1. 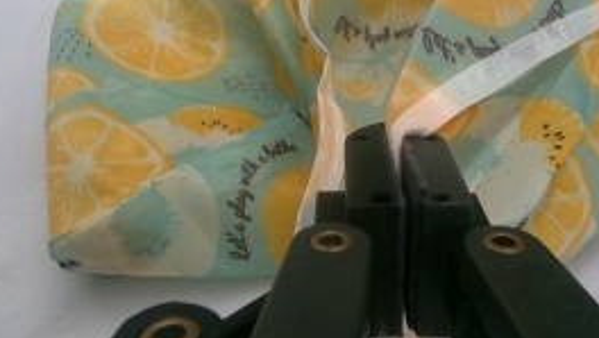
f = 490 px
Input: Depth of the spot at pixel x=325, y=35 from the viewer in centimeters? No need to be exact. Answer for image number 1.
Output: around 17 cm
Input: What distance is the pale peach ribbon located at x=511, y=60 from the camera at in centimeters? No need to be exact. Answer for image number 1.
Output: around 15 cm
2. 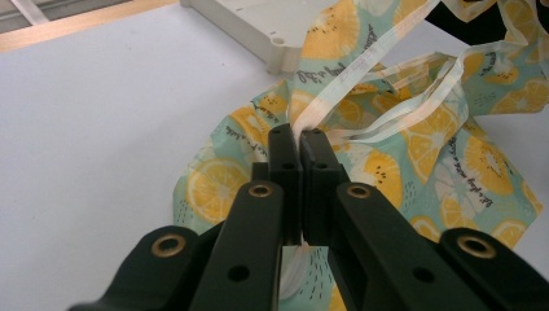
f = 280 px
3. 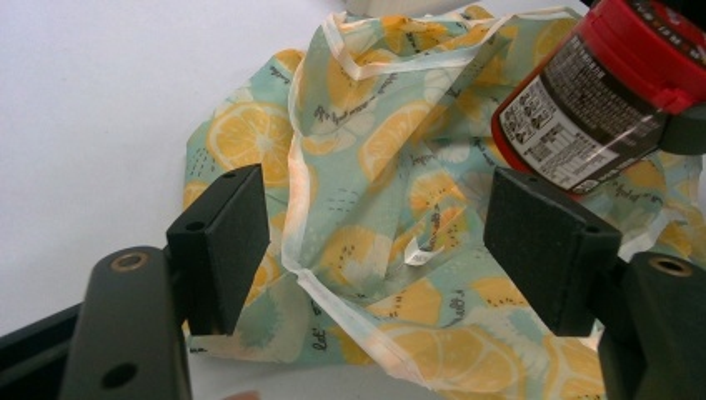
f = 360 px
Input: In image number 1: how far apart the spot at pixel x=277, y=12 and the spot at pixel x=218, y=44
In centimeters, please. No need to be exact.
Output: around 3 cm
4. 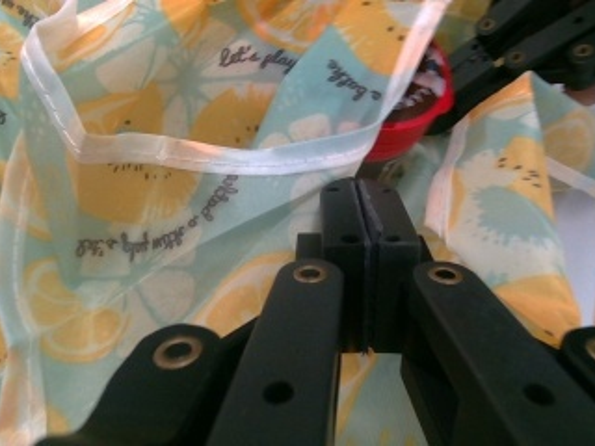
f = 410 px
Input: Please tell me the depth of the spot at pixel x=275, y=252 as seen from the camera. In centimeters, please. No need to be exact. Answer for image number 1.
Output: around 15 cm
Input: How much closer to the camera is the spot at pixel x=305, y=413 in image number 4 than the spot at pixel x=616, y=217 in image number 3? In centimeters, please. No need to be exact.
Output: 15 cm
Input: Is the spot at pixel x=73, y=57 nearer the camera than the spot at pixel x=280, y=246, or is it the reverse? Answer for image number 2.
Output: the spot at pixel x=280, y=246
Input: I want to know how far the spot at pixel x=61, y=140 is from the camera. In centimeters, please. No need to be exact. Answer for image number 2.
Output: around 23 cm
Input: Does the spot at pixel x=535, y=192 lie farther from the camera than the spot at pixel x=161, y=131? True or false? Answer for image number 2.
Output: true
